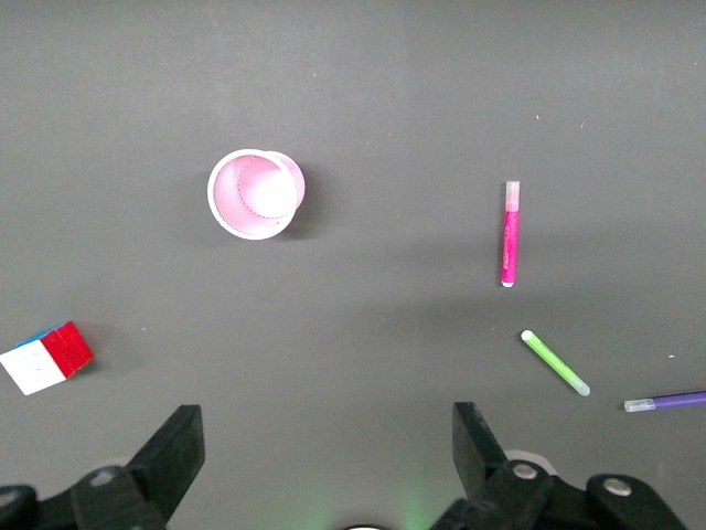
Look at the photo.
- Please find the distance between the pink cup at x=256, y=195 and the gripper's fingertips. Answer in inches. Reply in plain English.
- Distance from the fingertips to the pink cup at x=256, y=195: 15.8 inches.
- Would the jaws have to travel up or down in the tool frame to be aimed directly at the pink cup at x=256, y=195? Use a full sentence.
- Move up.
